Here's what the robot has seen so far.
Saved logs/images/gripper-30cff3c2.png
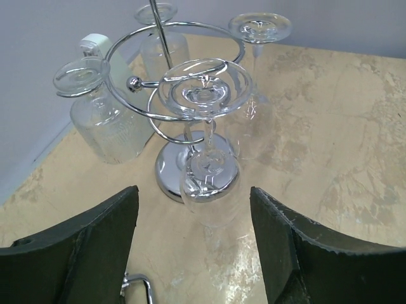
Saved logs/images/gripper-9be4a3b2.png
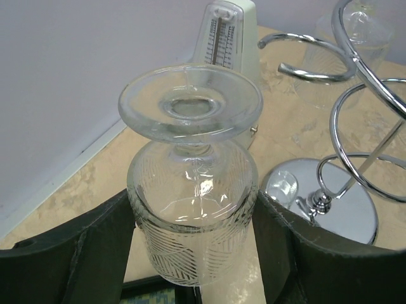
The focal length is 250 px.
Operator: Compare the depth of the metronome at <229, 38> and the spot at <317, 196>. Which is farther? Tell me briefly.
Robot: My answer is the spot at <317, 196>.
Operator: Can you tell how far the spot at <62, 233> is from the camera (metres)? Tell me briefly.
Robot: That's 0.083 m.
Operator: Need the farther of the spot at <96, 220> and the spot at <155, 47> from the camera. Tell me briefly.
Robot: My answer is the spot at <155, 47>.
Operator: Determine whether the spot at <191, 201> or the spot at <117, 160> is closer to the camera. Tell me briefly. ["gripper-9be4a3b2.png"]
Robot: It looks like the spot at <191, 201> is nearer.
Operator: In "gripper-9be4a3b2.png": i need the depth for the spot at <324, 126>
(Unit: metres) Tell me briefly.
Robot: 0.412 m.
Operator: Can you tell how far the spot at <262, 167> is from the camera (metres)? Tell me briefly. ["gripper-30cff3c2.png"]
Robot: 0.436 m or so.
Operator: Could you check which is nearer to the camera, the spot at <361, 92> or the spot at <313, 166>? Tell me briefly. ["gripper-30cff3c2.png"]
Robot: Should be the spot at <313, 166>.
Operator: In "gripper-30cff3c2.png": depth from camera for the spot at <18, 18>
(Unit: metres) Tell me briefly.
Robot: I'd say 0.434 m.
